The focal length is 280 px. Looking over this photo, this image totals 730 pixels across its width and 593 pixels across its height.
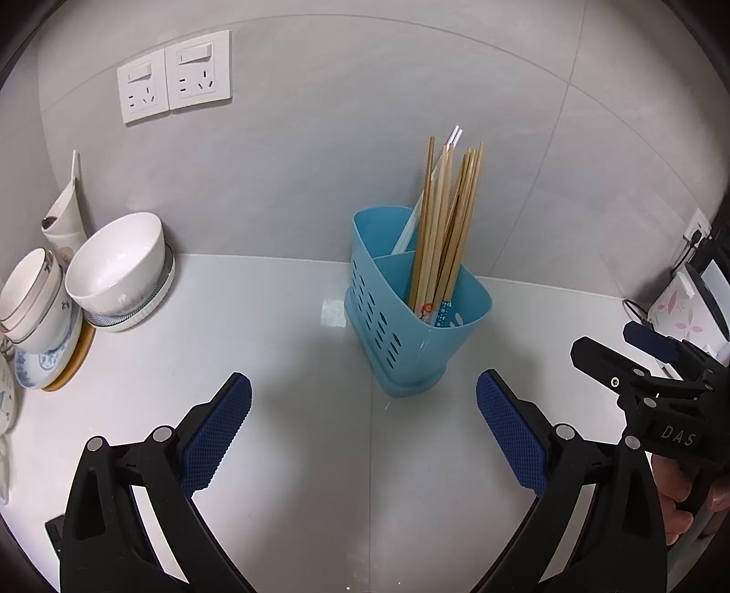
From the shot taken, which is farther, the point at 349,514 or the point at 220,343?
the point at 220,343

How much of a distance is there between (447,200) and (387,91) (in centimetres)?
13.5

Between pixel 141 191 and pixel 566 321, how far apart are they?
724 millimetres

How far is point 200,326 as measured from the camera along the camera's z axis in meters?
0.317

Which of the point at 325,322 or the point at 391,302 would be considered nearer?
the point at 391,302

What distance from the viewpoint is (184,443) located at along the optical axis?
0.203ft

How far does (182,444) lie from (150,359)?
30.4cm

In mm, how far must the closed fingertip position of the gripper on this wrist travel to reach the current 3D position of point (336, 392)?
172

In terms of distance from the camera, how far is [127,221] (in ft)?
1.041

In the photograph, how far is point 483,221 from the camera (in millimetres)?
353

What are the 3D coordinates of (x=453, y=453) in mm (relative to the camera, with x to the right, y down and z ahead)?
(97, 160, 252)

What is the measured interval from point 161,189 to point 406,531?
0.512 m

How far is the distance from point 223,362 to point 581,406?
48.6 cm

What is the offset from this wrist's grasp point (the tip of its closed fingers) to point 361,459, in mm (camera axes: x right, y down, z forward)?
(0, 120, 113)

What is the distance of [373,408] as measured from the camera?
28.1 cm

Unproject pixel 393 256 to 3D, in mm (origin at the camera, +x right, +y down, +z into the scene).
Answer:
(28, -41, 249)

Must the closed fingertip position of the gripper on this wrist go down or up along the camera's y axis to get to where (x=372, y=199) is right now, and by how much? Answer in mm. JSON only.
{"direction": "up", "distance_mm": 162}

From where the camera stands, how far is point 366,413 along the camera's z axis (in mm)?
277

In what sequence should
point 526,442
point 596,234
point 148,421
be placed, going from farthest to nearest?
point 596,234 > point 148,421 > point 526,442

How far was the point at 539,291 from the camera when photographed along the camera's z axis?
43.2 cm

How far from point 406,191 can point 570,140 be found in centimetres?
24.1

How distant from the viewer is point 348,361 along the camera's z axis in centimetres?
31.6

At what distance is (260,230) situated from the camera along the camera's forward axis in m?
0.370

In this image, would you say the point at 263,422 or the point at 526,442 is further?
the point at 263,422

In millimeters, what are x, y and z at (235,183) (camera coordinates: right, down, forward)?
(-162, -151, 311)

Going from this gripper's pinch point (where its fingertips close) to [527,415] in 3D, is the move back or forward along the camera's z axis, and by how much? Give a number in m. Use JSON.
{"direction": "back", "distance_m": 0.056}

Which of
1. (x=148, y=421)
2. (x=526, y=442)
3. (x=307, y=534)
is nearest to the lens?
(x=526, y=442)
